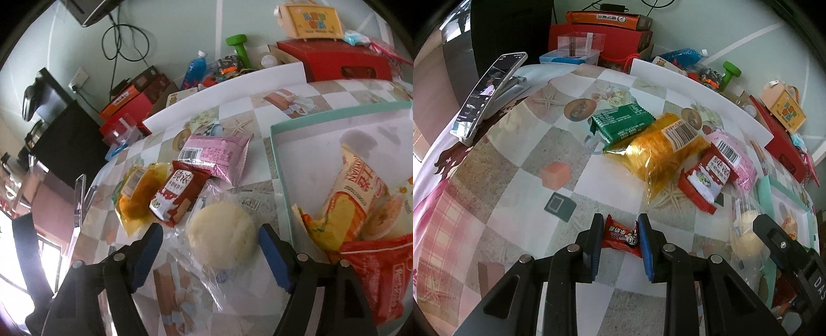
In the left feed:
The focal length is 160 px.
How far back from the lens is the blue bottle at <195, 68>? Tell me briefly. That's 44.0 centimetres.
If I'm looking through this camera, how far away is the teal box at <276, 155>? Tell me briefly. It's roughly 14.9 centimetres from the lens.
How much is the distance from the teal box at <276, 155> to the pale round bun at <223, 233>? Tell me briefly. It's about 9.2 centimetres.
